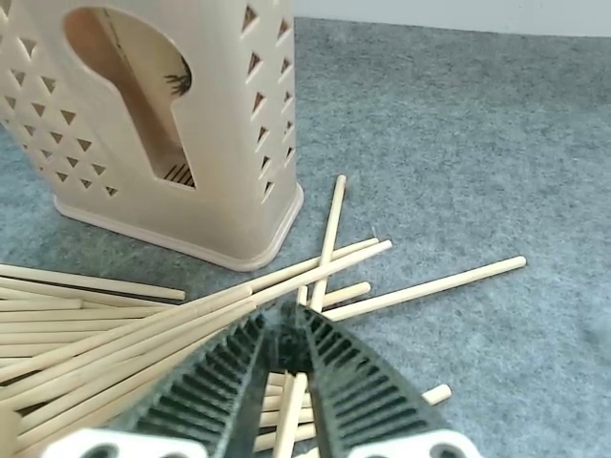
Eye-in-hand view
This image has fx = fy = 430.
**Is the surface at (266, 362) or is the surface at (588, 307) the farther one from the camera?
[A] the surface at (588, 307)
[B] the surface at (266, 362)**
[A] the surface at (588, 307)

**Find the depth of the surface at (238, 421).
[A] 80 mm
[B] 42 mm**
[A] 80 mm

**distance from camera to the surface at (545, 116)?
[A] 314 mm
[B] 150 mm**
[A] 314 mm

